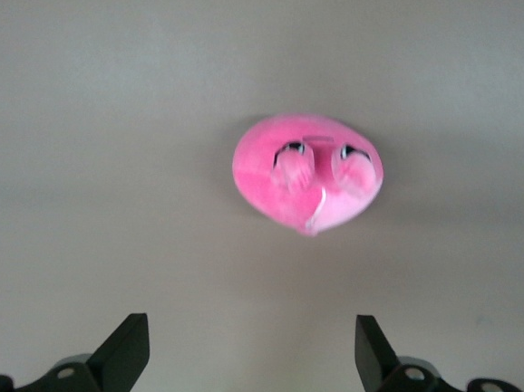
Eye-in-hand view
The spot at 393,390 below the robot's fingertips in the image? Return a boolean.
True.
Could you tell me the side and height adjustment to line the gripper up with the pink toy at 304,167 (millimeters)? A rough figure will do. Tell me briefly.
Just 40 millimeters right and 80 millimeters up.
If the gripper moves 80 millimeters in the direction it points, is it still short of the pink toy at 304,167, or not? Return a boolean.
True
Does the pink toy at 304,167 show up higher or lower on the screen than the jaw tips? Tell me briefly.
The pink toy at 304,167 is higher in the picture.
